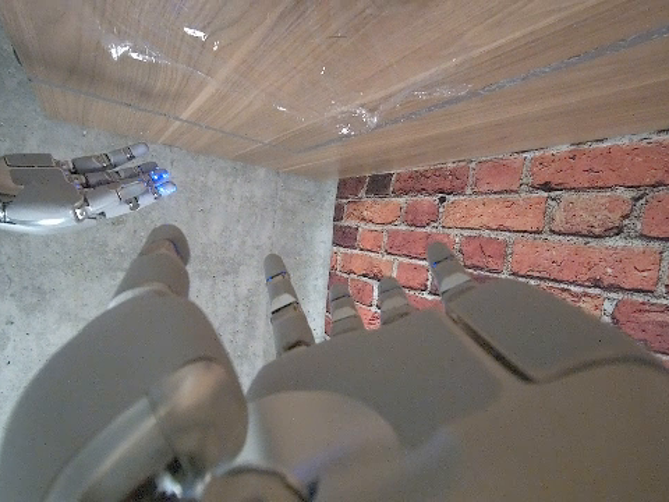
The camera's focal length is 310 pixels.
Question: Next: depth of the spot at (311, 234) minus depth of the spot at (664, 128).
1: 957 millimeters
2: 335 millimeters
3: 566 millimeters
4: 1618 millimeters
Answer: 3

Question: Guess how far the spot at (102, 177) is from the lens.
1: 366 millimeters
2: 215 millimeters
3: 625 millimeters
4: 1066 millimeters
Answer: 1

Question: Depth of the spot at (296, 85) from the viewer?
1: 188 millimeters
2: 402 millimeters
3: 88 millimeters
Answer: 2

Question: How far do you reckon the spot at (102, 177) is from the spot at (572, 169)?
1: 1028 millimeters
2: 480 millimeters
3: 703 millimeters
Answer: 3

